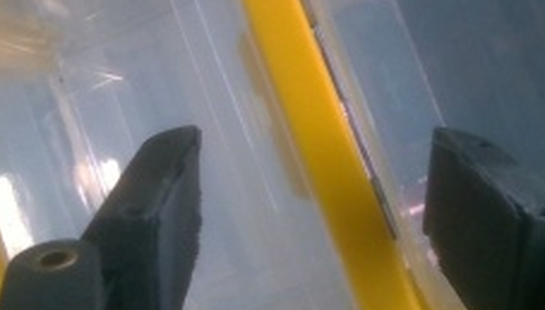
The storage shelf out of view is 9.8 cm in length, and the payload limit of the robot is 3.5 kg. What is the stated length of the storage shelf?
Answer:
9.8 cm
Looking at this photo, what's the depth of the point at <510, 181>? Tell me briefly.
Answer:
I'd say 7.6 centimeters.
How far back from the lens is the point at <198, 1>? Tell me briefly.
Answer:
About 11.1 centimeters from the camera.
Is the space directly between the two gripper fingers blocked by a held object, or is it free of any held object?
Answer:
The space between the fingers is free of any held object.
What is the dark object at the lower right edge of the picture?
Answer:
It is one of the gripper's dark fingers.
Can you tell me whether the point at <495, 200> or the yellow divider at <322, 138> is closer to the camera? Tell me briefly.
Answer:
The point at <495, 200>, I think.
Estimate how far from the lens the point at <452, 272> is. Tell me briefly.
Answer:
It's about 9.2 centimeters away.
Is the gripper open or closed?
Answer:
The gripper is open.
